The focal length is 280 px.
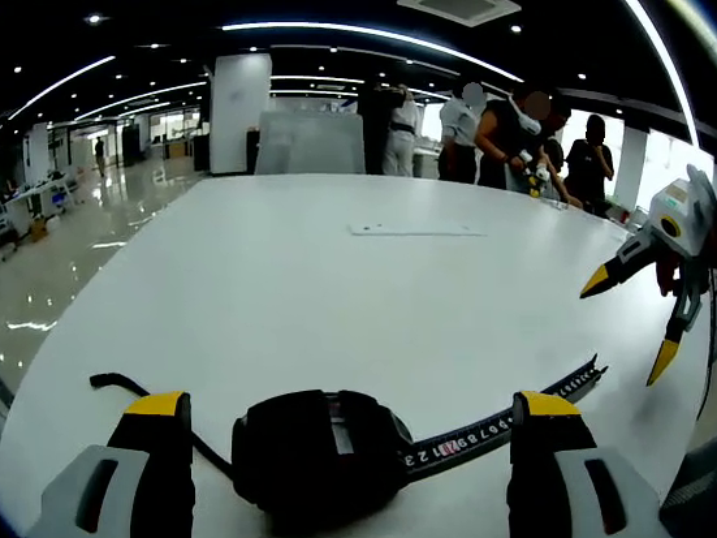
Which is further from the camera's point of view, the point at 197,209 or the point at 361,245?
the point at 197,209

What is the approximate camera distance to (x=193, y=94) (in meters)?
3.88

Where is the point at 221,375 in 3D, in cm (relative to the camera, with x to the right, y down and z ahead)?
(-11.5, 8.9, 19.9)

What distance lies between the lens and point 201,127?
3935mm

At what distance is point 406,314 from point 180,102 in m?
6.14

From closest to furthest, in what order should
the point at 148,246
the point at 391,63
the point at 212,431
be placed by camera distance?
the point at 212,431, the point at 148,246, the point at 391,63

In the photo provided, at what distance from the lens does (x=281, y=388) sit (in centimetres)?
19.9

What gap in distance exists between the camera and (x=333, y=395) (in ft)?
0.36

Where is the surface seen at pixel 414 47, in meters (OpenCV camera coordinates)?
(0.887, -3.598, 3.345)

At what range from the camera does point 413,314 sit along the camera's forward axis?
11.80 inches

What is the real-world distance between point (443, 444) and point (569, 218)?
1.27 meters

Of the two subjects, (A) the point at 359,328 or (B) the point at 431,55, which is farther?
(B) the point at 431,55

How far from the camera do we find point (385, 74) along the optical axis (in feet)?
14.66

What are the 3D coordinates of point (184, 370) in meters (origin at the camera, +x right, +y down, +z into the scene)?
(-0.154, 0.088, 0.195)

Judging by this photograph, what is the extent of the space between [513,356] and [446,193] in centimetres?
79.1

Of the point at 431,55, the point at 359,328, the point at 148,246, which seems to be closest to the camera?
the point at 359,328

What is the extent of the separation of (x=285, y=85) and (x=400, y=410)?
586.9cm

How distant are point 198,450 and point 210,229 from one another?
0.43 meters

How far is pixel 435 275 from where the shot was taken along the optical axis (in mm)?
384

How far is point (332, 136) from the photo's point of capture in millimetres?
1095

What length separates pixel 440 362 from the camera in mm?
236

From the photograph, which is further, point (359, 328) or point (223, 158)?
point (223, 158)

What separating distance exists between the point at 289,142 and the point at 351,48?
154.88 inches
